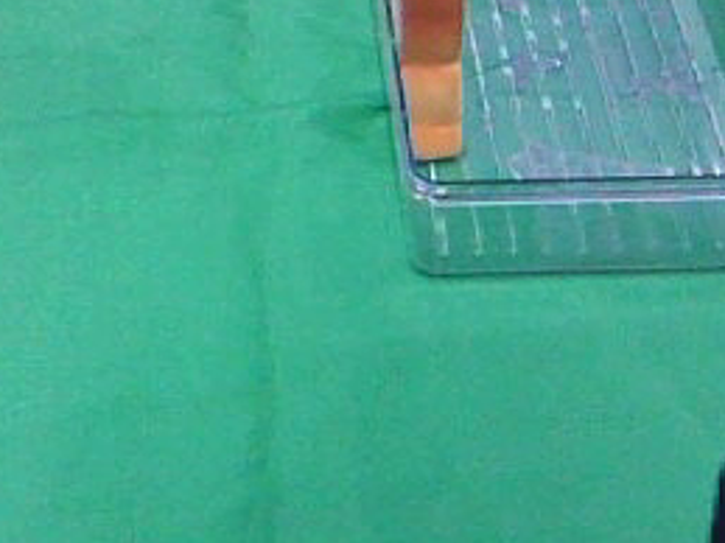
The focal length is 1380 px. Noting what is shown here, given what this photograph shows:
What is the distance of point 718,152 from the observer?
0.489m

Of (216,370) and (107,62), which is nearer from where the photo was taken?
(216,370)

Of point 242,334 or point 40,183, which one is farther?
point 40,183

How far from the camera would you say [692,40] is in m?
0.521

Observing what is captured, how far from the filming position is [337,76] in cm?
50.2

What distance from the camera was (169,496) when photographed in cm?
39.8

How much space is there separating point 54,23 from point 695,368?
260 mm

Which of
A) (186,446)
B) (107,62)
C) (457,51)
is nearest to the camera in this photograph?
(186,446)

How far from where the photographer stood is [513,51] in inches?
20.26

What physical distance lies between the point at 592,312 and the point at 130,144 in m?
0.166

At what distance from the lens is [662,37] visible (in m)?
0.522

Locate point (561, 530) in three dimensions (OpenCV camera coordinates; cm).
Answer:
(5.4, 7.2, 40.0)

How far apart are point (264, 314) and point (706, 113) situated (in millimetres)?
177

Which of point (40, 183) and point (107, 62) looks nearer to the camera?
point (40, 183)

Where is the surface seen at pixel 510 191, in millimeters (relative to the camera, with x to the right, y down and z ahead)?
(44, -24, 418)

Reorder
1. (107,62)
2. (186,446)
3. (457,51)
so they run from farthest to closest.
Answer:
1. (107,62)
2. (457,51)
3. (186,446)

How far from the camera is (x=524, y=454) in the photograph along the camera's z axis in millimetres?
413

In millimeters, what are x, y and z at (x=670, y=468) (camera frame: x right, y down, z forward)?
(87, 56, 414)

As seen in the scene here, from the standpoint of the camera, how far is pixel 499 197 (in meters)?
0.419

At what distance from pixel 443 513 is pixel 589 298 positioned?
90 mm

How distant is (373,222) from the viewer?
0.462 m

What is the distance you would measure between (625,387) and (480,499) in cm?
6.0

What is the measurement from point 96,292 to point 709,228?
193 mm
